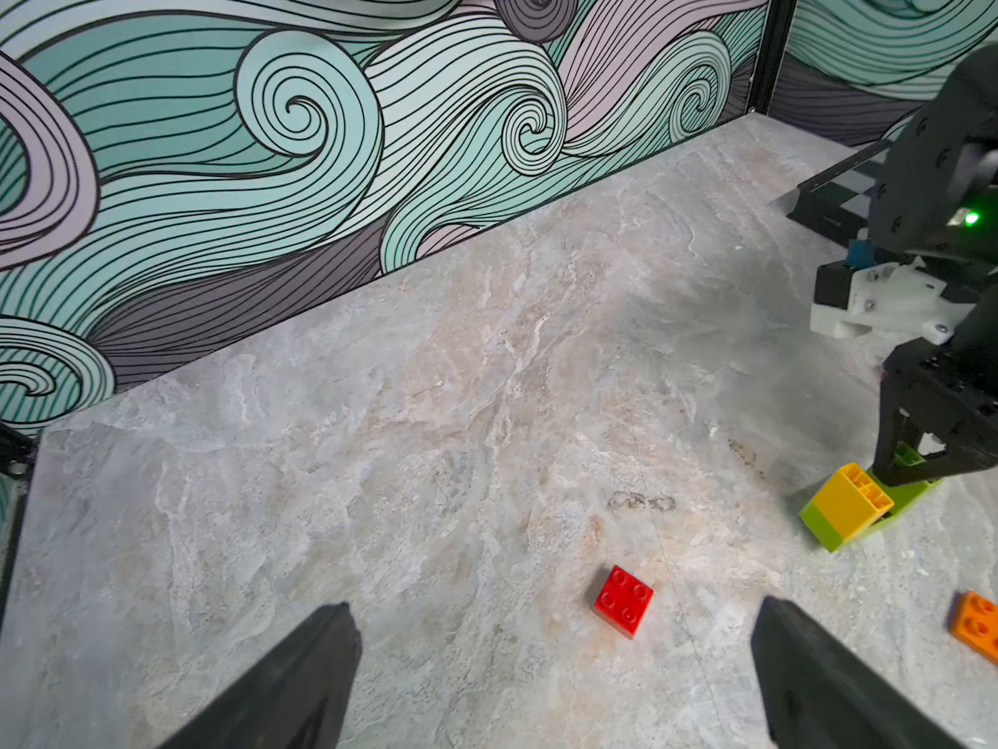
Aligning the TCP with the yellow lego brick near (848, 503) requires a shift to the right.
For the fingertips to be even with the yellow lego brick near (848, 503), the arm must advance 15.6 centimetres.
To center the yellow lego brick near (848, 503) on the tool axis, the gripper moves 20.1 centimetres right and 10.9 centimetres down.
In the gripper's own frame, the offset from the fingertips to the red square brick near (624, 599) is 5.0 centimetres right, 17.1 centimetres down and 13.5 centimetres forward.
